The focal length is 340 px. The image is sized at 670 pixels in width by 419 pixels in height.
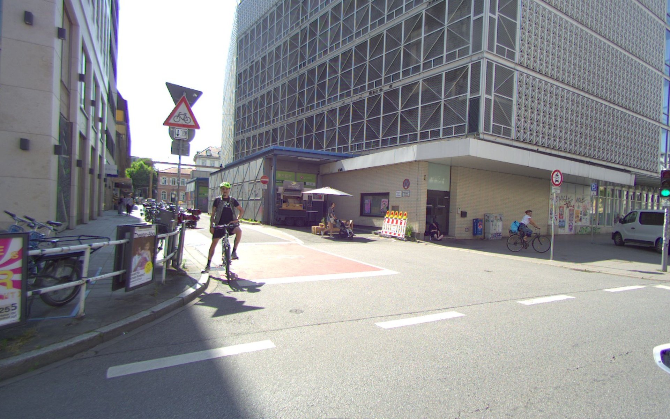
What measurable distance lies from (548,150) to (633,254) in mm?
9916

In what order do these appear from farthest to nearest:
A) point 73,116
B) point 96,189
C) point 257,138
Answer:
point 257,138
point 96,189
point 73,116

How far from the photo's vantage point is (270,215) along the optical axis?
76.0 feet

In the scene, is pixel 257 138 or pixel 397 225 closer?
pixel 397 225

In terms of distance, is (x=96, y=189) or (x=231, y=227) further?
(x=96, y=189)

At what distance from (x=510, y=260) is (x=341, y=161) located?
14299 millimetres

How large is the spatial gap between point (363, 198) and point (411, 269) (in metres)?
13.3

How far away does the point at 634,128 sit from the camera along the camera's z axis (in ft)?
91.2

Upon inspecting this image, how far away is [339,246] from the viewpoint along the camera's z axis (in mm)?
13068

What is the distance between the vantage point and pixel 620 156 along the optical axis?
26.7m

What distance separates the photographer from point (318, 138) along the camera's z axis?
29833mm

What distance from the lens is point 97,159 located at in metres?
23.8

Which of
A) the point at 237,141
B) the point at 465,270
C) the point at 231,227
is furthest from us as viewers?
the point at 237,141

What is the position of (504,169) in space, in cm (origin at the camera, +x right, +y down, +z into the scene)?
(998, -248, 2062)

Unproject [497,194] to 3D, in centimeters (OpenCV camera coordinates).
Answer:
(969, -102, 2082)

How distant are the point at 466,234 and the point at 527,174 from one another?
6725mm

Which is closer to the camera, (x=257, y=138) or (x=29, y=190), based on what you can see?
(x=29, y=190)

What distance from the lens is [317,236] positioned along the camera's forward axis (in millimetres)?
16096

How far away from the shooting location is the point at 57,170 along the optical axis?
475 inches

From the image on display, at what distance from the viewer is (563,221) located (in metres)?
24.7

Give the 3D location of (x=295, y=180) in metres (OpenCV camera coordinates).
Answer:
(-2.86, -2.07, 23.37)

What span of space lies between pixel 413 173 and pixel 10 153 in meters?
15.5

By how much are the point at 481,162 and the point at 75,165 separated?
69.8 feet
